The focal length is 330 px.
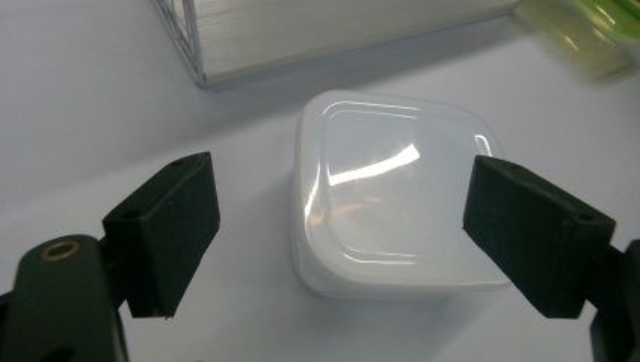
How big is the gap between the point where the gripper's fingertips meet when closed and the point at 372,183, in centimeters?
6.5

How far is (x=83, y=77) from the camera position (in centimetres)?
23.7

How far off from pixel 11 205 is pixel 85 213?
0.126ft

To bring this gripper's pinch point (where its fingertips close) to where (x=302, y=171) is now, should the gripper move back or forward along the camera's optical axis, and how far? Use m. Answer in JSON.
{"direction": "forward", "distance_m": 0.054}

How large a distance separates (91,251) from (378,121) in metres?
0.154

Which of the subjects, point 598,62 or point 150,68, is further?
point 598,62

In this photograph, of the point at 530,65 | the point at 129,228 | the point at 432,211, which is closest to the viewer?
the point at 129,228

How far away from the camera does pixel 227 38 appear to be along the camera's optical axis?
0.878 ft

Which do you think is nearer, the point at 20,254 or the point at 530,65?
the point at 20,254

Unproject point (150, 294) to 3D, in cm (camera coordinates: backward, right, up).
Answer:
(-7.3, -3.8, -2.5)

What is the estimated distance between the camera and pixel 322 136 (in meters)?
0.173

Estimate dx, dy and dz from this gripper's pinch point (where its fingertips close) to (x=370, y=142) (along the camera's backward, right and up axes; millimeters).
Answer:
(-72, 23, 17)

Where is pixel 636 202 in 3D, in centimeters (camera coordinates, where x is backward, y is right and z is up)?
(-29.2, 28.4, -1.9)

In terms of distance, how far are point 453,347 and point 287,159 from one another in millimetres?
163

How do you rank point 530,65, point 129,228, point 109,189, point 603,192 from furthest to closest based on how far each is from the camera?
point 530,65
point 603,192
point 109,189
point 129,228

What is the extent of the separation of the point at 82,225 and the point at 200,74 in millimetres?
129

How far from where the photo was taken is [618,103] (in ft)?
1.189

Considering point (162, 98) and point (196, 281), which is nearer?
point (196, 281)

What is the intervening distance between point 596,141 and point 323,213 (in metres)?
0.326

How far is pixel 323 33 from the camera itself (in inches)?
11.63

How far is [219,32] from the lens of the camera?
269 mm

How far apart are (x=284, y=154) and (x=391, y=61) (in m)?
0.156

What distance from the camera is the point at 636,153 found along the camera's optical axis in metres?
0.326

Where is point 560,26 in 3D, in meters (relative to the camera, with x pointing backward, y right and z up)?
(-0.419, 0.310, 0.200)

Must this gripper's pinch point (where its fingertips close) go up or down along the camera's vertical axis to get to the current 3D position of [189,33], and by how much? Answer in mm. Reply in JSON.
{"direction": "up", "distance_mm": 93}

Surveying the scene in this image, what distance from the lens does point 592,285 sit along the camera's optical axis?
7.3 centimetres

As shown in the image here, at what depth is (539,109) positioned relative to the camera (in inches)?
12.96
